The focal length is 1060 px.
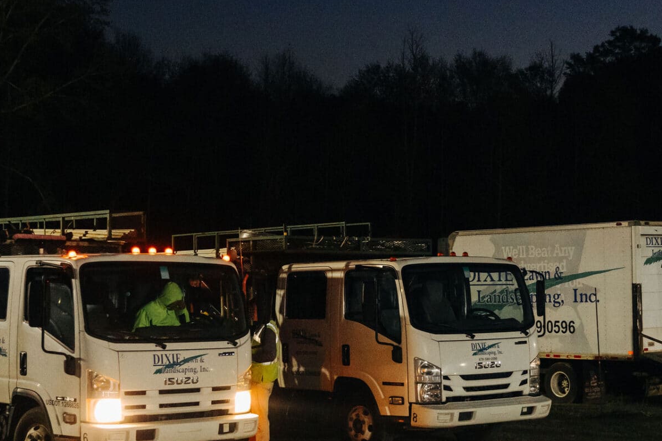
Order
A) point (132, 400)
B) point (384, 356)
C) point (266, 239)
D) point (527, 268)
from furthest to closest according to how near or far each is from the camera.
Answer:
point (527, 268) → point (266, 239) → point (384, 356) → point (132, 400)

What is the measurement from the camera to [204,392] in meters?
10.2

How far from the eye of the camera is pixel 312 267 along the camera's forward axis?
509 inches

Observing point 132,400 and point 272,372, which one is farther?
point 272,372

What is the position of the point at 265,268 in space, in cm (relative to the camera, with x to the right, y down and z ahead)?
(-86, 63, 1388)

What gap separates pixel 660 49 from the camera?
56560 millimetres

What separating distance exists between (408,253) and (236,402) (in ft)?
16.5

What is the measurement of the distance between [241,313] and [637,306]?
761cm

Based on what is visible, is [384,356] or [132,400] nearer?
[132,400]

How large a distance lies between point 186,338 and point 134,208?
32540 mm

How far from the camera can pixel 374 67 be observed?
51242mm

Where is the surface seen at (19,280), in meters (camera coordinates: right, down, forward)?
(-3.06, 0.59, 10.58)

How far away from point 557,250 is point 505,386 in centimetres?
565

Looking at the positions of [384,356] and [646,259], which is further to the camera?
[646,259]

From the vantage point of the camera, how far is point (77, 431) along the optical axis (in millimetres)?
9774

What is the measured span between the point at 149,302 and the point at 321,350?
2.95 metres

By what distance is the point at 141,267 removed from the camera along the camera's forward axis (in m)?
10.3

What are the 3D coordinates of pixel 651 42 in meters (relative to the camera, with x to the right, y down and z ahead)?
(17.38, -9.65, 57.00)

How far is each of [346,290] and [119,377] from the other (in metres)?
3.38

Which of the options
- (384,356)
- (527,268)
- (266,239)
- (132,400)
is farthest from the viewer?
(527,268)

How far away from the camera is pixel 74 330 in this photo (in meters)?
9.88

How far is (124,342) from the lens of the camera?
32.4 feet

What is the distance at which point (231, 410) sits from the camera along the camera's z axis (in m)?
10.5
